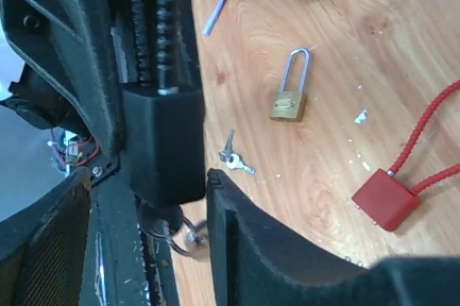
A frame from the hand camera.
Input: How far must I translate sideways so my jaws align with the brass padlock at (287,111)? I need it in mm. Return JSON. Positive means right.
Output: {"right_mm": 113}
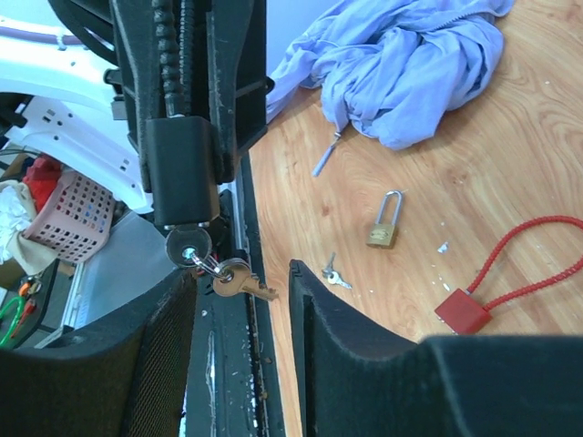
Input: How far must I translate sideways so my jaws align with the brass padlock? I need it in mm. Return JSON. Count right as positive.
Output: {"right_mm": 141}
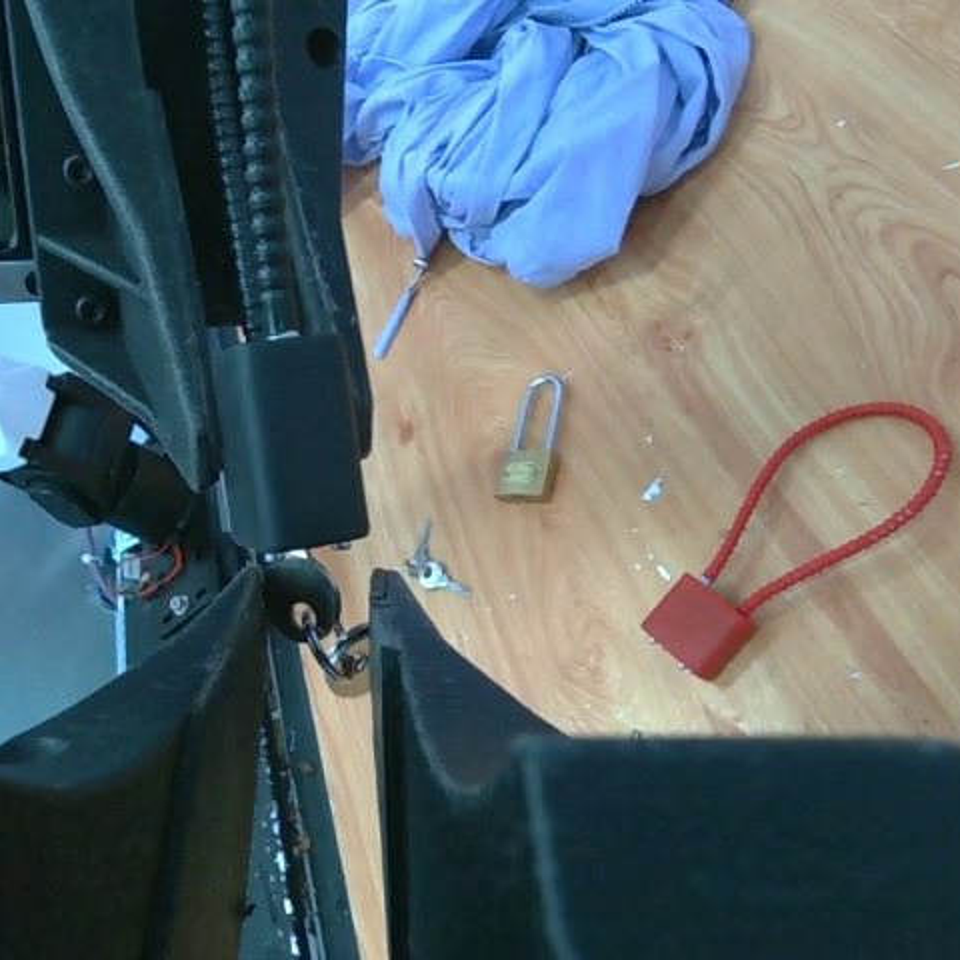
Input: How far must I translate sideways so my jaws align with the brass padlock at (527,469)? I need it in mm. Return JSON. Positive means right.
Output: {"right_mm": 93}
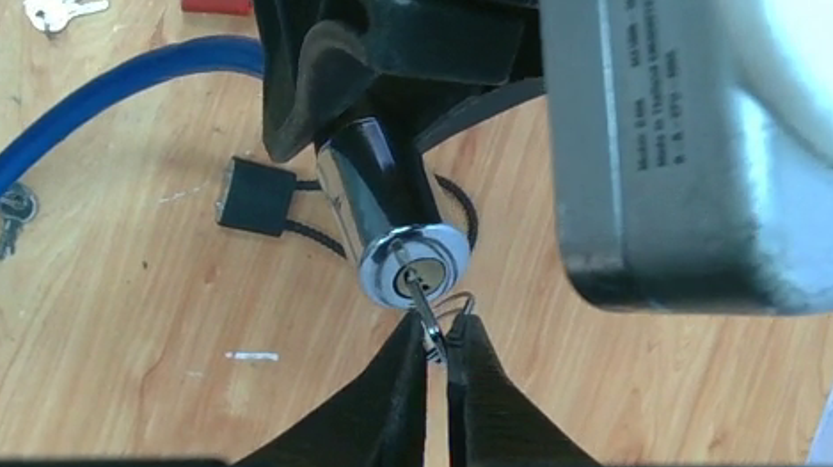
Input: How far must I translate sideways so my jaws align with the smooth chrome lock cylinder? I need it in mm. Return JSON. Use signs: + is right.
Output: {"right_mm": -16}
